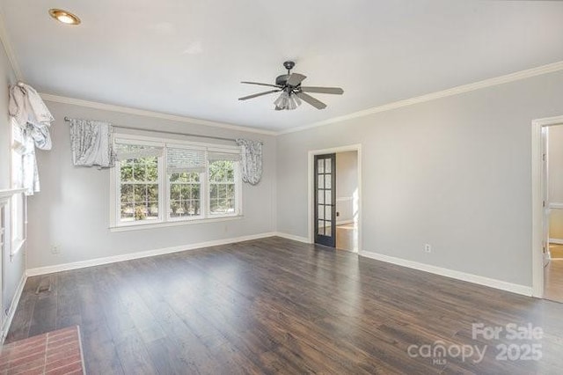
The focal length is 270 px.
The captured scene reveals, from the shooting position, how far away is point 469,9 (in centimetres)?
212

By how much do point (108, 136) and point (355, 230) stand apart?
250 inches

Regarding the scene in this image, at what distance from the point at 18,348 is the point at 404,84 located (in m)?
4.97

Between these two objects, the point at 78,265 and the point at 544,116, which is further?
the point at 78,265

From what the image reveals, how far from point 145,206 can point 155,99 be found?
202cm

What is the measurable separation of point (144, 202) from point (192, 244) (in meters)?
1.26

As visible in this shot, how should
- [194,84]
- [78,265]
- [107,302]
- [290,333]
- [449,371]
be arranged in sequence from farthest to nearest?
[78,265] → [194,84] → [107,302] → [290,333] → [449,371]

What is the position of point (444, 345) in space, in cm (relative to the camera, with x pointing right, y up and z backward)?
(136, -132, -227)

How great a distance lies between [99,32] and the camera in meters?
2.44

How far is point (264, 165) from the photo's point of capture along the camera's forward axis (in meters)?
6.84

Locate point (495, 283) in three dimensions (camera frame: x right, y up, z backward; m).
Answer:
(2.78, -1.25, -3.53)

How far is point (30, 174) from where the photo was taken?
361 centimetres

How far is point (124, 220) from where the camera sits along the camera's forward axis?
4891 mm

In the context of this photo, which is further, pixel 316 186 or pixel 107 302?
pixel 316 186

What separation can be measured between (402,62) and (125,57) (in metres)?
3.03

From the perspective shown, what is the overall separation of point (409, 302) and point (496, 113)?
2.66 m

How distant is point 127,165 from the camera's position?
194 inches

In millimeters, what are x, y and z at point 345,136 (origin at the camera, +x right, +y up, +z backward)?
(1274, 1010, -5430)

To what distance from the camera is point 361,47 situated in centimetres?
273

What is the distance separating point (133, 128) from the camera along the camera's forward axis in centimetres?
489

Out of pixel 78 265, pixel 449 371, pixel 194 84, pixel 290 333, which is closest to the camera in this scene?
pixel 449 371

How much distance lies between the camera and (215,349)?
7.37 feet

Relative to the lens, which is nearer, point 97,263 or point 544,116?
point 544,116
